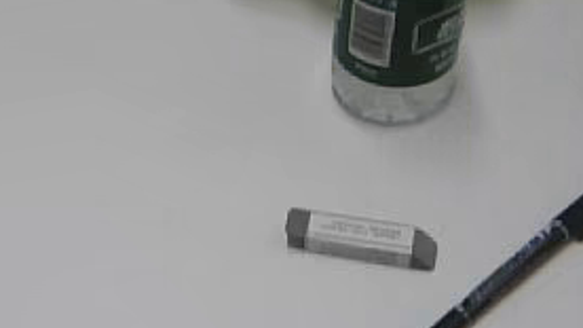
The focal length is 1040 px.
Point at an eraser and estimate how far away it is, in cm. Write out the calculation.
Pixel: (345, 235)
Edge pixels: (285, 227), (436, 250)
Apparent size = sqrt((436 - 285)**2 + (250 - 227)**2) = 153 px
Actual size ~ 6.5 cm
Distance = focal length * actual size / apparent size = 1040 * 6.5 / 153 = 44.2 cm
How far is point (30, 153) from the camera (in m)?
0.493
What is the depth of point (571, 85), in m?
0.508
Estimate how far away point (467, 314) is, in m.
0.421
